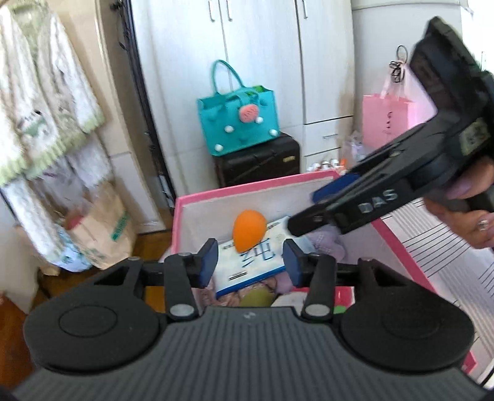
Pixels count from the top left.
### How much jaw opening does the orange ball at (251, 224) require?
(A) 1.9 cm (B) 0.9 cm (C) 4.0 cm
C

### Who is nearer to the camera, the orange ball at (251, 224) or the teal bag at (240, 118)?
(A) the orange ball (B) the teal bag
A

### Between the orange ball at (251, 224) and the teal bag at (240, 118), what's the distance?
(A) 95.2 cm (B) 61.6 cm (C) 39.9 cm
B

